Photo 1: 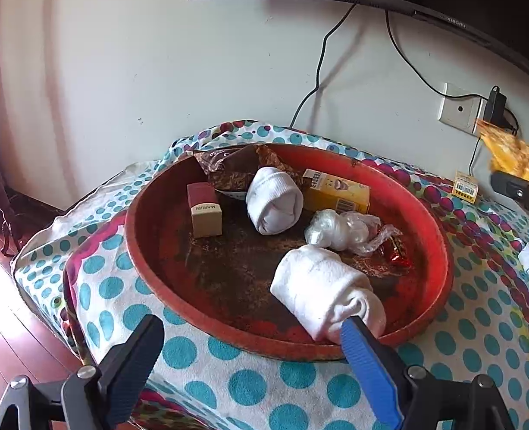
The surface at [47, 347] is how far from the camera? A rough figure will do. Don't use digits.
twenty-four inches
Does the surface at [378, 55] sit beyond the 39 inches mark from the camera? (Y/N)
N
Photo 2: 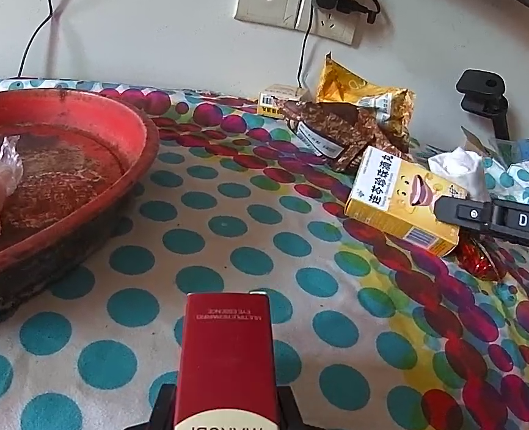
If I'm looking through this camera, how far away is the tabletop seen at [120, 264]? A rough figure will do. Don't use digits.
seven inches
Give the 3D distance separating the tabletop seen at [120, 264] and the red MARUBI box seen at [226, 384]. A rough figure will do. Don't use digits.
four inches
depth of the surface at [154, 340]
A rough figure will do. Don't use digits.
six inches
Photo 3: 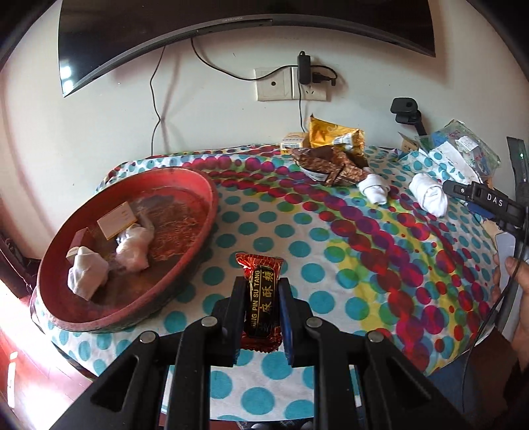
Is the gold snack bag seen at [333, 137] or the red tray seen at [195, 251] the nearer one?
the red tray
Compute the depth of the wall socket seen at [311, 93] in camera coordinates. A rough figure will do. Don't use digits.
sixteen inches
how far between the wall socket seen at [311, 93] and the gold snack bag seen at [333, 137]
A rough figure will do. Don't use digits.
seven inches
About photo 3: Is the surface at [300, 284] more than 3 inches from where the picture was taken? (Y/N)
Y
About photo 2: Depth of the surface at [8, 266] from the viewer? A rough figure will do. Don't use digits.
five inches
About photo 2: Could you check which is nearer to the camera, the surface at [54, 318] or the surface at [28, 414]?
the surface at [28, 414]
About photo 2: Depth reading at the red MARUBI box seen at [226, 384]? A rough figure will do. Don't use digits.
four inches
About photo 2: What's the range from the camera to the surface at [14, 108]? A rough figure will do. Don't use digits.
thirteen inches
